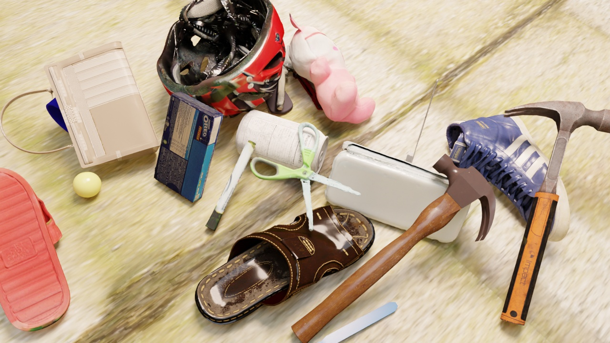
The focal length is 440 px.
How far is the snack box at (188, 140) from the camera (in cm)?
65.8
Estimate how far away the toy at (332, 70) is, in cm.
77.9
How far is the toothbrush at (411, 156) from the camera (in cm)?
66.5
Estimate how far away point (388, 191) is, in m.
0.633
